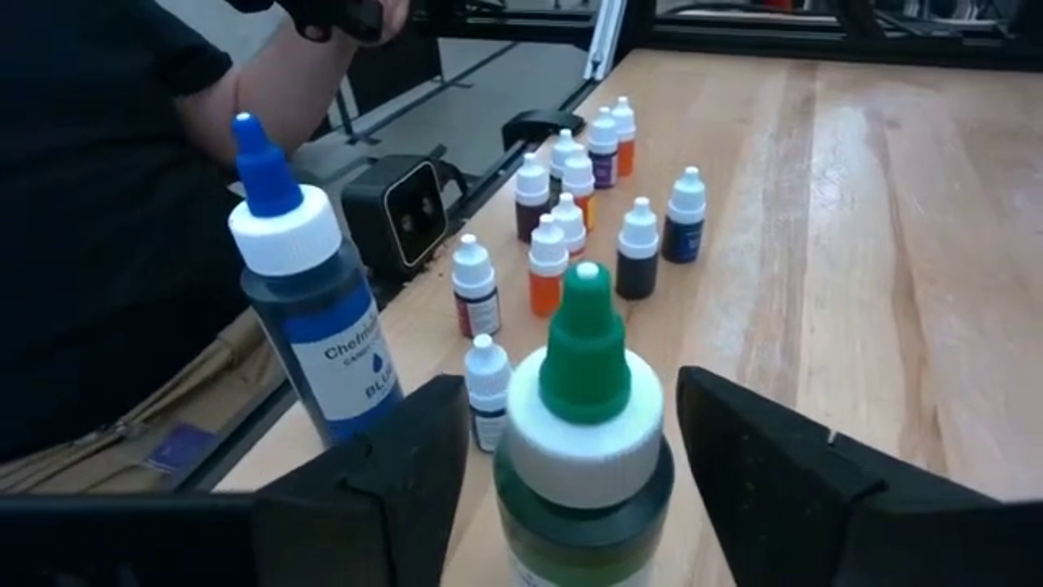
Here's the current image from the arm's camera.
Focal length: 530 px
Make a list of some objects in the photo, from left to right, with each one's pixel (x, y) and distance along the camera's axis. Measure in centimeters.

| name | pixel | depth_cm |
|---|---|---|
| blue dropper bottle | [308, 289] | 14.7 |
| small white-capped bottle | [473, 273] | 21.6 |
| small white-capped bottle | [532, 188] | 27.3 |
| small orange bottle | [548, 251] | 22.6 |
| small white-capped bottle | [566, 144] | 28.9 |
| small white-capped bottle | [567, 216] | 23.6 |
| small orange bottle | [579, 176] | 27.9 |
| green dropper bottle | [584, 473] | 8.3 |
| small white-capped bottle | [603, 144] | 31.9 |
| small orange bottle | [621, 113] | 32.4 |
| small white-capped bottle | [638, 238] | 23.3 |
| small white-capped bottle | [685, 216] | 25.6 |

